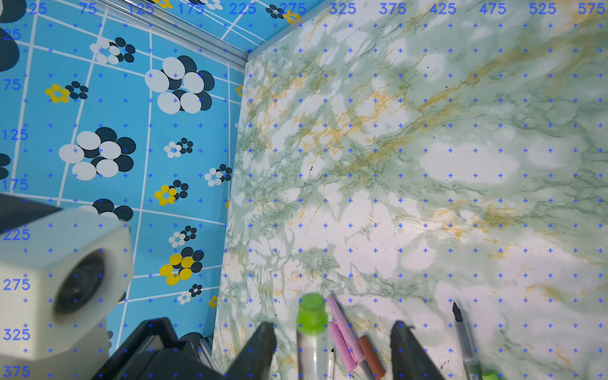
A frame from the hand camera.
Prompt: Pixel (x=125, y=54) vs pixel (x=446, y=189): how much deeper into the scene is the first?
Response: 35.9 cm.

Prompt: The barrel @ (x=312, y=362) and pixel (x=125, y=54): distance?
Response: 71.6 cm.

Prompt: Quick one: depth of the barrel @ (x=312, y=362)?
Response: 8.3 cm.

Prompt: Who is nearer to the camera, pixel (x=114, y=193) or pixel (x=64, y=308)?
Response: Pixel (x=64, y=308).

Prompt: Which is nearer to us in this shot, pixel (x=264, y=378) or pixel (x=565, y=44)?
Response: Pixel (x=264, y=378).

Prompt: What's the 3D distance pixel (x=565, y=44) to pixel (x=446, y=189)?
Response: 13.4 cm.

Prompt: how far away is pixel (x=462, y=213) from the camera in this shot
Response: 21.9 cm.

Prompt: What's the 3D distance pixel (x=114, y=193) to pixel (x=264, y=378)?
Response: 65.5 cm.

